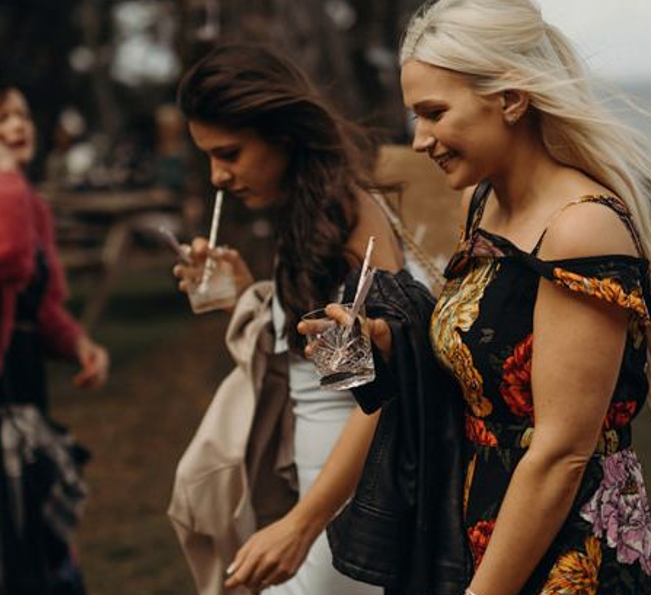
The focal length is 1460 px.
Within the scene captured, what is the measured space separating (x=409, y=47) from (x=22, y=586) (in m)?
2.30

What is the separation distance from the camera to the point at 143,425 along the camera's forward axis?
9496mm

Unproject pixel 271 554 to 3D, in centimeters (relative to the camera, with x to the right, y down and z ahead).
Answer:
(-10, 48, 274)

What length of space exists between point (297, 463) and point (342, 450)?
1.36ft

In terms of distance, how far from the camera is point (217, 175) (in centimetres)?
322

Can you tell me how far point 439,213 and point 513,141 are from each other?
1183 mm

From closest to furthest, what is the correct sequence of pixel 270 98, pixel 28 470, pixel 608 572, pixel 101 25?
pixel 608 572
pixel 270 98
pixel 28 470
pixel 101 25

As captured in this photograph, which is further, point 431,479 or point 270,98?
point 270,98

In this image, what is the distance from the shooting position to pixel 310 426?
3.11 meters

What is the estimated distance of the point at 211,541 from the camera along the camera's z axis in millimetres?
3308

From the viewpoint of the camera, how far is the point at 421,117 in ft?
7.80

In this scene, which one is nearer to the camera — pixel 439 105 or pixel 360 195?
pixel 439 105

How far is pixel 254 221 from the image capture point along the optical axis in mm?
9481

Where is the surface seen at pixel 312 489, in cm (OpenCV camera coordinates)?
(-3, 37, 280)

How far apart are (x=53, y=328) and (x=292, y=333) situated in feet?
5.01

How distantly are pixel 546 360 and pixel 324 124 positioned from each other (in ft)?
3.75

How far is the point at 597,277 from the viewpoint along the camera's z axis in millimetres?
2205

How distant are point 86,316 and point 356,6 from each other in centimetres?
516

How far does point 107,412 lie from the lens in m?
9.88

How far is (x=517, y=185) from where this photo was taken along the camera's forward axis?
2400mm

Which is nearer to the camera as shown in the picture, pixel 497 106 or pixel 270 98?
pixel 497 106

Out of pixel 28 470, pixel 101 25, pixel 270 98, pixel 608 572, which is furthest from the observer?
pixel 101 25

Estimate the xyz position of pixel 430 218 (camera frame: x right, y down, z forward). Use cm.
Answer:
(26, -19, 355)
